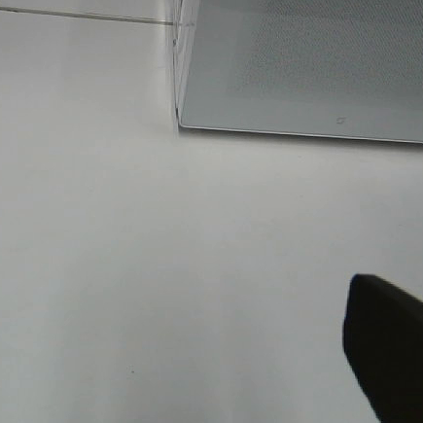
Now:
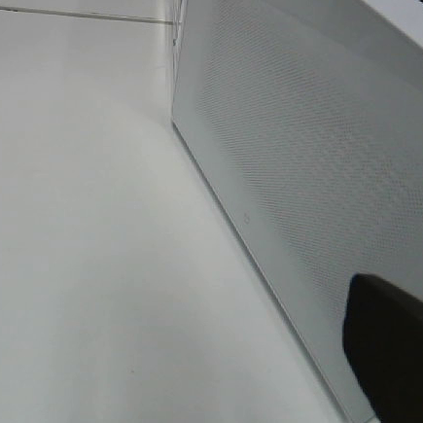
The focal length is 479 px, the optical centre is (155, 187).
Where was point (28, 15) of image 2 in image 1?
[28, 15]
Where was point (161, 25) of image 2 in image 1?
[161, 26]
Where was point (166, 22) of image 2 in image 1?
[166, 23]
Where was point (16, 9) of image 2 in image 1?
[16, 9]
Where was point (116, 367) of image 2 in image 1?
[116, 368]
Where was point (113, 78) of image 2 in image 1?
[113, 78]
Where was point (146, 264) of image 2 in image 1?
[146, 265]
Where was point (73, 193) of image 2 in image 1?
[73, 194]
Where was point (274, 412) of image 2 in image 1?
[275, 413]
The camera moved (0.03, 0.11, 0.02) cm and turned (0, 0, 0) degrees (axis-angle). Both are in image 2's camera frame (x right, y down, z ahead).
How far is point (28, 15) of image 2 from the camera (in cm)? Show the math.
In image 1: (28, 15)
Lens distortion: small
Without the rotation = (28, 15) rotated by (0, 0, 0) degrees = (28, 15)
Disparity in x = 28 − 28 = 0 px, too small to triangulate
Depth ≈ 65.8 cm
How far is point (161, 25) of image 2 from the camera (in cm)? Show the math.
In image 1: (161, 26)
Lens distortion: small
Without the rotation = (161, 26) rotated by (0, 0, 0) degrees = (161, 26)
Disparity in y = 26 − 25 = 1 px, too small to triangulate
Depth ≈ 65.7 cm
